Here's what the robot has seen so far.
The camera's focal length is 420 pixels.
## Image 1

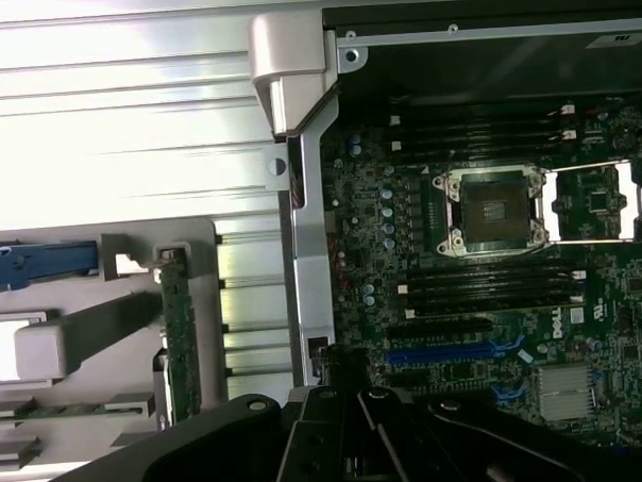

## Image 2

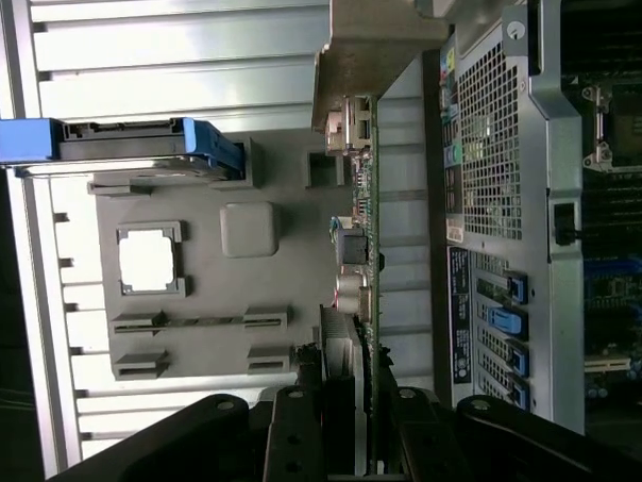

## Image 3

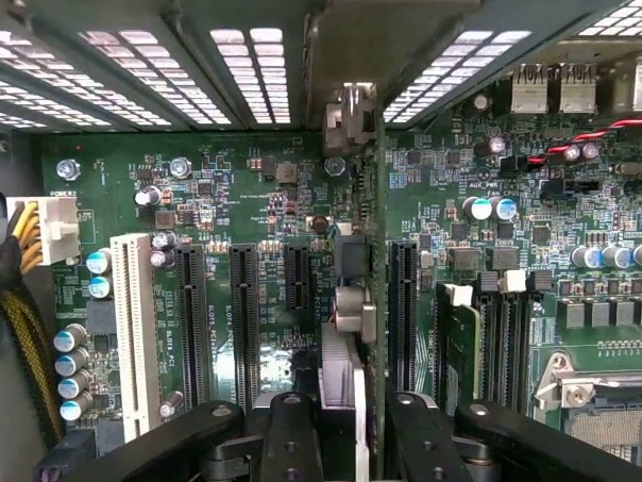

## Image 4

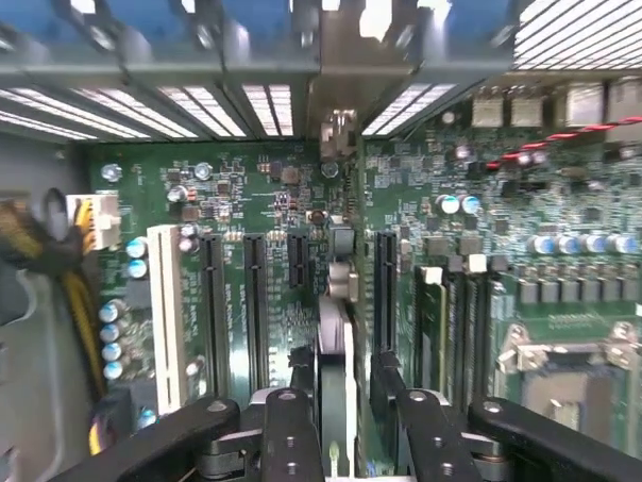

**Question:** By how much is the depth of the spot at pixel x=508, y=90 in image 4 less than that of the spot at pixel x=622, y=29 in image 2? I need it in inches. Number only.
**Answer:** 5.9

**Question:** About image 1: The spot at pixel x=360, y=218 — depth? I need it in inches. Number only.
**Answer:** 13.8

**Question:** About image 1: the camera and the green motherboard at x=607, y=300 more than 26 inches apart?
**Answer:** No

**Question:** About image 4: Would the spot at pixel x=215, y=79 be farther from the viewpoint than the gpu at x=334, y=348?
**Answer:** No

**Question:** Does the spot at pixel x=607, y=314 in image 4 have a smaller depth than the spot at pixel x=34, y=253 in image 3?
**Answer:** No

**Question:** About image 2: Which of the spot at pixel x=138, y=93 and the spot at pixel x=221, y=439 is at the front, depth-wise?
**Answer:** spot at pixel x=221, y=439

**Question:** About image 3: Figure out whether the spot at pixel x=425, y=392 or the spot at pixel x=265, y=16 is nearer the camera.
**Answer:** spot at pixel x=265, y=16

